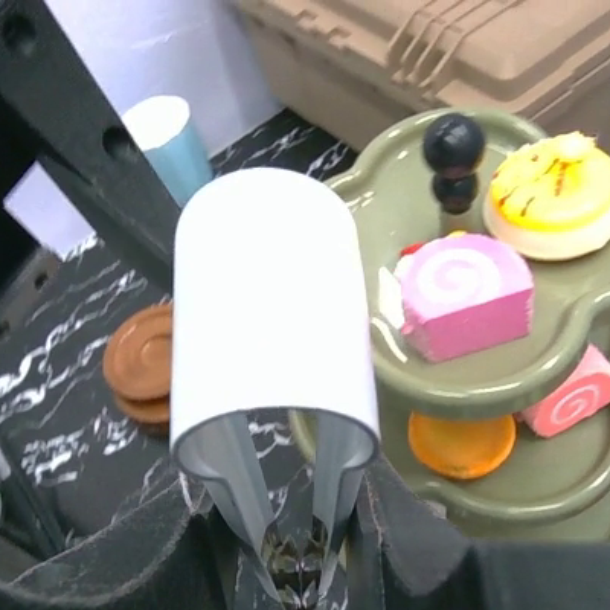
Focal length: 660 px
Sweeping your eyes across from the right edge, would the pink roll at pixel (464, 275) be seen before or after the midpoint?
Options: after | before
before

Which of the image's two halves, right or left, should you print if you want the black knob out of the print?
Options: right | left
left

